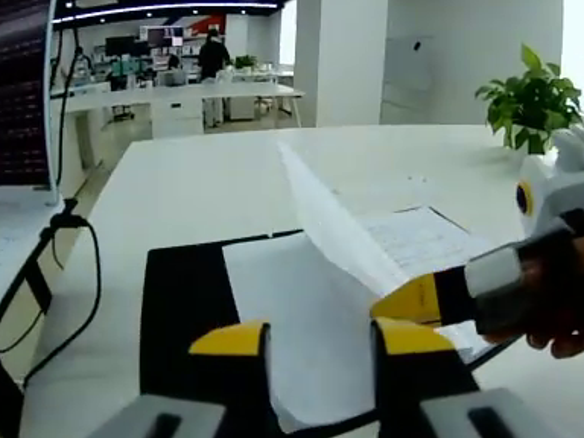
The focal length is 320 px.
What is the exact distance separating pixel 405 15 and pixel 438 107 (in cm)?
132.3

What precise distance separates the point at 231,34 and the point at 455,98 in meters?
4.661

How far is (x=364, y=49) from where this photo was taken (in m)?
2.708

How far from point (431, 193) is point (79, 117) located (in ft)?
9.372

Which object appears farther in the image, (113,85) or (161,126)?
(113,85)

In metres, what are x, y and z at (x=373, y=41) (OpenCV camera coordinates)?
(0.776, -1.715, 2.699)

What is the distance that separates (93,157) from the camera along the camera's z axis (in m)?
2.750

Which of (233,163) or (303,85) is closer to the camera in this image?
(233,163)

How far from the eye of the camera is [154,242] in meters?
0.461

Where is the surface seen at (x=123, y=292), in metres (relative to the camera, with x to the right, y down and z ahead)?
(-0.211, 0.098, 0.357)

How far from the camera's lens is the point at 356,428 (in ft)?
0.714

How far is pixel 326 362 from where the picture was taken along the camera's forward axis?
0.277 m

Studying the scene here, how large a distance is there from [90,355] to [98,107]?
2280 millimetres

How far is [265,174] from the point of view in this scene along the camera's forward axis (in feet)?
2.363

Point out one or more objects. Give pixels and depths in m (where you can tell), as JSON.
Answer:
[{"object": "potted plant", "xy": [533, 104], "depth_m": 0.708}, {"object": "raised page", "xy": [333, 224]}]

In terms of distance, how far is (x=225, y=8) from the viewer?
5.487m

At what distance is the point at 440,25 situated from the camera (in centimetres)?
267.1

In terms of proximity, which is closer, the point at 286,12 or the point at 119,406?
the point at 119,406
